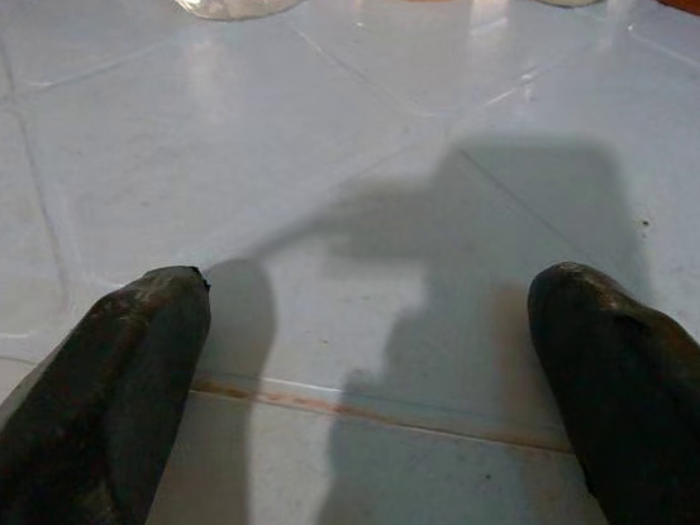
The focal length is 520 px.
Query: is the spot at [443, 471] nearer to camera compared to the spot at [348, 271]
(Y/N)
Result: Y.
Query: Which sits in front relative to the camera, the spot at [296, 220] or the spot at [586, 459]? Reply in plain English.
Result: Of the spot at [296, 220] and the spot at [586, 459], the lower depth value goes to the spot at [586, 459].
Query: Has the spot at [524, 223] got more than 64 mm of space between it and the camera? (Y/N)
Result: Y.
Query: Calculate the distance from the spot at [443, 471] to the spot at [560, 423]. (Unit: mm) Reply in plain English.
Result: The Euclidean distance from the spot at [443, 471] to the spot at [560, 423] measures 24 mm.
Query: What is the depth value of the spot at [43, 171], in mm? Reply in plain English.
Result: The picture puts the spot at [43, 171] at a depth of 146 mm.
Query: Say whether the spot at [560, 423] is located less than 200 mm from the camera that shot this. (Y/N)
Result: Y.
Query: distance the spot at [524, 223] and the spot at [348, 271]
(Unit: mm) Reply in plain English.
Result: The estimated distance from the spot at [348, 271] to the spot at [524, 223] is 48 mm.
